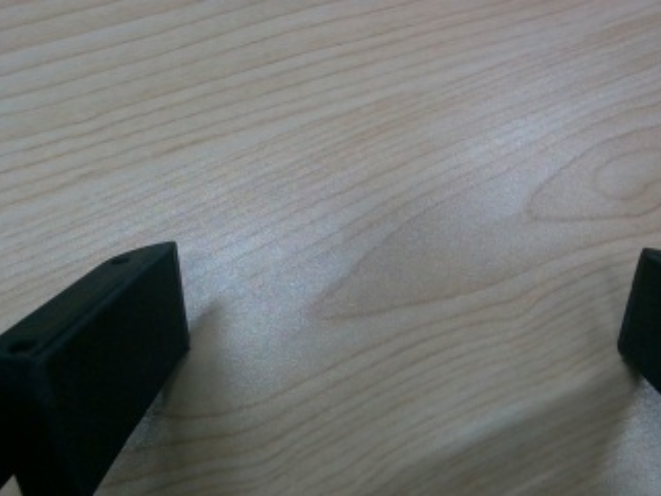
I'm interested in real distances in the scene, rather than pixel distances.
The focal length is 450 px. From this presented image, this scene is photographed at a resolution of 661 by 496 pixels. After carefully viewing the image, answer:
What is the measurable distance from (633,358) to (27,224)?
0.14 meters

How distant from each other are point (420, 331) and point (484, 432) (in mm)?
24

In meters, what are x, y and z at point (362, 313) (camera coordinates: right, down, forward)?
(0.007, 0.014, 0.100)

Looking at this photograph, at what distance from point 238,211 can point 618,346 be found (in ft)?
0.30

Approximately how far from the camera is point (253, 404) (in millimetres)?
93

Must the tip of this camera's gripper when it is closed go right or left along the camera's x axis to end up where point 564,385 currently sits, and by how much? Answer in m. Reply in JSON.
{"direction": "right", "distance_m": 0.031}

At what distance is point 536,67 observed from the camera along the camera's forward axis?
0.13 metres

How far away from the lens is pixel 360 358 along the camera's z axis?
0.313 feet

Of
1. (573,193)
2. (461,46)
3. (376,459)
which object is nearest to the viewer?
(376,459)

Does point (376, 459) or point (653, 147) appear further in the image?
point (653, 147)

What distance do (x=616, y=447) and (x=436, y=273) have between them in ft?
0.16

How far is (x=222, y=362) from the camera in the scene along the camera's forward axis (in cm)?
9.7

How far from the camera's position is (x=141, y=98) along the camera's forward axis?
13.0cm

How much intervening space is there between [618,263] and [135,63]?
0.14 meters

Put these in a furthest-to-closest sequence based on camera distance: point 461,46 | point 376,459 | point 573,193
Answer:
1. point 461,46
2. point 573,193
3. point 376,459

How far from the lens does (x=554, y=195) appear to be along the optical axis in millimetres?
109

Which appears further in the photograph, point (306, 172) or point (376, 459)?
point (306, 172)

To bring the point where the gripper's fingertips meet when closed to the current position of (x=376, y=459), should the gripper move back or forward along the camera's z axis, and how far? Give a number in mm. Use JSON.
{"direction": "back", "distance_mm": 26}

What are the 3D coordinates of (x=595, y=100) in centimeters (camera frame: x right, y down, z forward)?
(7.5, -4.2, 12.1)

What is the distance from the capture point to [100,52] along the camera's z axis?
139mm

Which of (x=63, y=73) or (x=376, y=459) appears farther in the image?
(x=63, y=73)

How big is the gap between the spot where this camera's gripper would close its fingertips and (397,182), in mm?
24

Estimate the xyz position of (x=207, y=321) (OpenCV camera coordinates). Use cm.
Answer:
(-2.7, 1.6, 10.1)

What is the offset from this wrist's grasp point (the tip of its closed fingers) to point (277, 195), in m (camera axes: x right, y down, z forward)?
(-0.031, -0.021, 0.001)

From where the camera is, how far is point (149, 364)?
2.99 inches

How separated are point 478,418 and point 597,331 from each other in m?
0.03

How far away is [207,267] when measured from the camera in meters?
0.11
